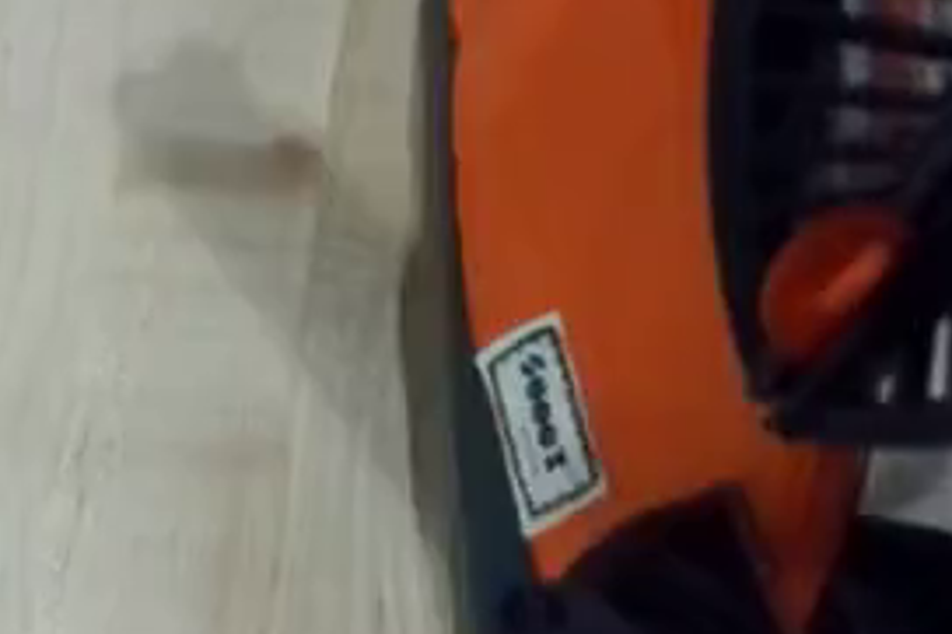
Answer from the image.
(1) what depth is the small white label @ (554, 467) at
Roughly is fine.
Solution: The camera is 21 cm from the small white label @ (554, 467).
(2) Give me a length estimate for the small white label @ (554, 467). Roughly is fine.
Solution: It's about 3 cm long.
